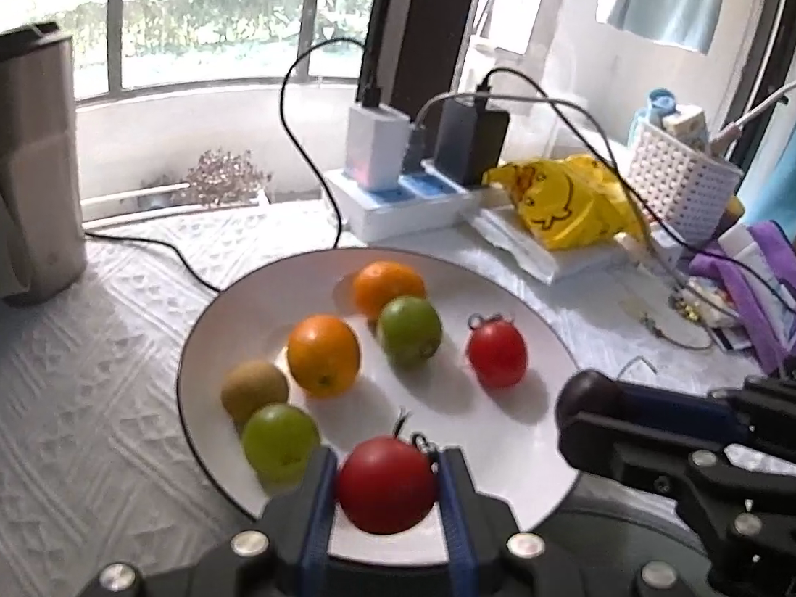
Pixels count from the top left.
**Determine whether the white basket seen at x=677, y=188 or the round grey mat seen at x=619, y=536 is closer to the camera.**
round grey mat

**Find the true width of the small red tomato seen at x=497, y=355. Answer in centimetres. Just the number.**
3

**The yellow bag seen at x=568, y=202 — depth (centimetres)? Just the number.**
28

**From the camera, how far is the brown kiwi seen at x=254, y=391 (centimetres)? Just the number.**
17

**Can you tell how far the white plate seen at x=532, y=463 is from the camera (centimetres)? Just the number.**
18

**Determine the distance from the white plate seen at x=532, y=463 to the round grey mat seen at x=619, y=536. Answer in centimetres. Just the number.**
6

